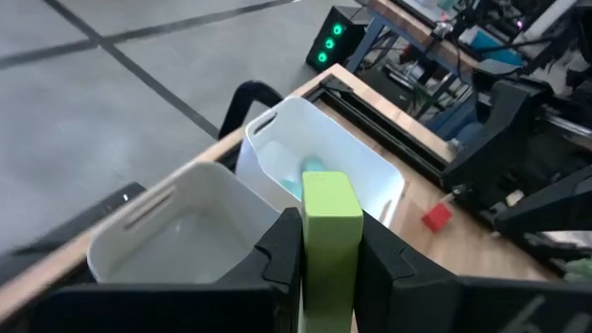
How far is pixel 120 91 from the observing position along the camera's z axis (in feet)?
5.303

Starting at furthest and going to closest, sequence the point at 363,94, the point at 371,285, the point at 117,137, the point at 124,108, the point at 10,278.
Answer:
1. the point at 124,108
2. the point at 117,137
3. the point at 363,94
4. the point at 10,278
5. the point at 371,285

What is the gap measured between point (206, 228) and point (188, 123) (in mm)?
1435

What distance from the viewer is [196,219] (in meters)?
0.339

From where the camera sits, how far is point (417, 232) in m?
0.491

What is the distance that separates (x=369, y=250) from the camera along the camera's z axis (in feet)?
0.247

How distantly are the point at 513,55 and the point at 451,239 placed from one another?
1.238 meters

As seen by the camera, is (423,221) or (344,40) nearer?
(423,221)

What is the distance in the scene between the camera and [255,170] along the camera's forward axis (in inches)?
14.22

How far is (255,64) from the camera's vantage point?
7.739 feet

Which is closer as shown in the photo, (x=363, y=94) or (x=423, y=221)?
(x=423, y=221)

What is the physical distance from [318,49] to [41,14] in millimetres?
1848

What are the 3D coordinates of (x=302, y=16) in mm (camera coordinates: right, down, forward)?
(73, -1641, 3405)

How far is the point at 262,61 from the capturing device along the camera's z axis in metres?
2.421

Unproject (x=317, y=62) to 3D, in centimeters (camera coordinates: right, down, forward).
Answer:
(18.6, -87.7, 263.0)

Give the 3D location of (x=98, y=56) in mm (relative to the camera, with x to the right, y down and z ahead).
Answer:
(-1104, -614, 1727)

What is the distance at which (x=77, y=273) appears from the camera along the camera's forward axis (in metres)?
0.255

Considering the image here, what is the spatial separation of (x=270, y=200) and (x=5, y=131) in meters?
1.439

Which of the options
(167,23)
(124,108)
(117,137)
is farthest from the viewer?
(167,23)

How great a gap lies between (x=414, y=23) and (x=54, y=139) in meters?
1.694

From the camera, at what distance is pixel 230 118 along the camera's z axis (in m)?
0.545

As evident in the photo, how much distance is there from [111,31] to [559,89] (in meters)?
2.319

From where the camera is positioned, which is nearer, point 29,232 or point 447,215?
point 447,215
